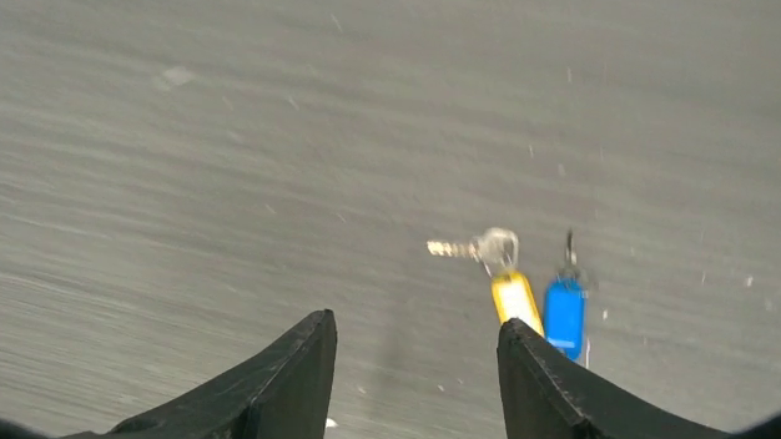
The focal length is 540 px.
Question: Measure how far the yellow tag is from the gripper's fingertips. Use cm.
Answer: 16.9 centimetres.

Question: What is the current distance between the fingertips and the blue key? Use cm.
Answer: 17.8 centimetres.

